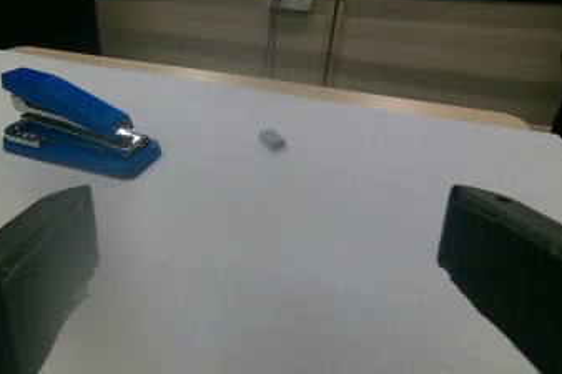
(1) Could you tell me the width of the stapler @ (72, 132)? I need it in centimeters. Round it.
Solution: 6 centimeters
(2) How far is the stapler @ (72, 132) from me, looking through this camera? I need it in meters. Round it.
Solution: 0.29 meters
